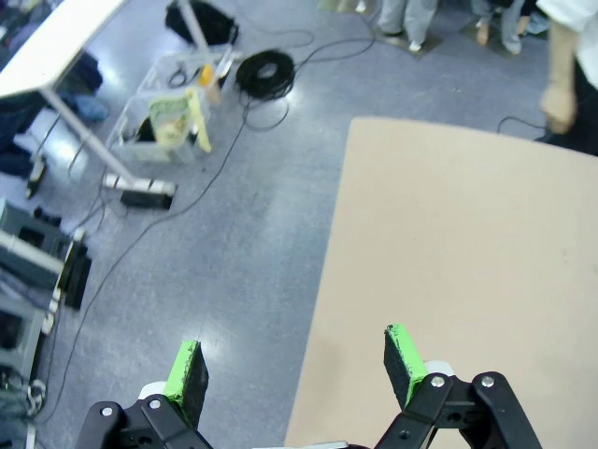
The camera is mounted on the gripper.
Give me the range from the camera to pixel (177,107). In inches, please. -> I'd say 60 in.
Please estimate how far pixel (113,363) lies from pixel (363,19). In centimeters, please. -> ~235 cm
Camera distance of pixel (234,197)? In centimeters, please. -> 147 cm from the camera.
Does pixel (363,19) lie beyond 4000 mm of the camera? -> Nope
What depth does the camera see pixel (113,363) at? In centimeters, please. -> Approximately 128 cm.
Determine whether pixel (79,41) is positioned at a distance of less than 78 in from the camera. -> Yep
